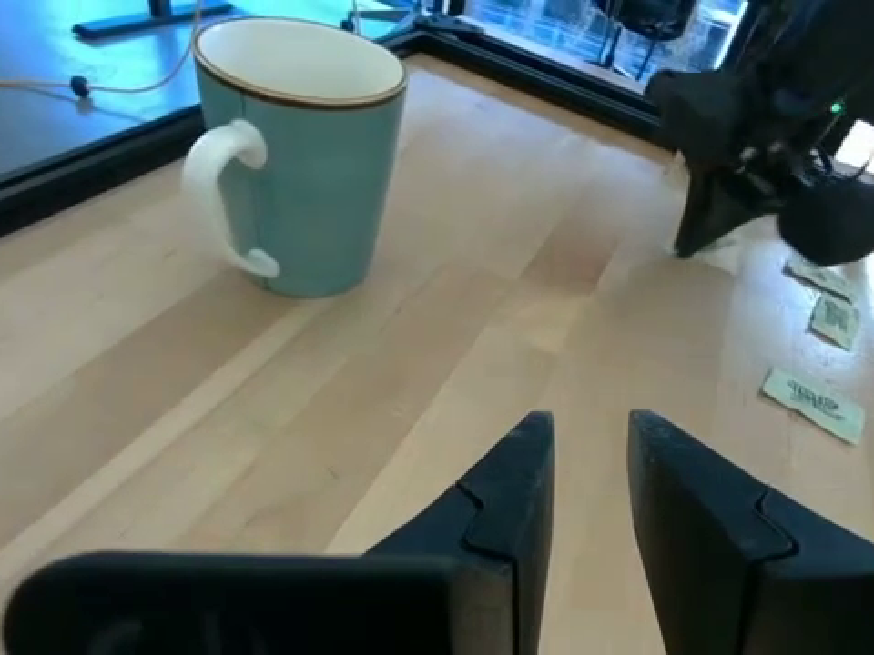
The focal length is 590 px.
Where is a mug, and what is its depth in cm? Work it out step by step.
Position in the image: (303, 84)
Endpoints: (194, 142), (391, 172)
Size in the image = √((391 - 194)² + (172 - 142)²) = 199 px
Real size ≈ 9.4 cm
Depth = focal length · real size / size in the image = 590 · 9.4 / 199 = 27.9 cm
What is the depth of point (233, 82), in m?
0.243
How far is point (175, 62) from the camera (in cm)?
233.3
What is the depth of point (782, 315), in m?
0.437
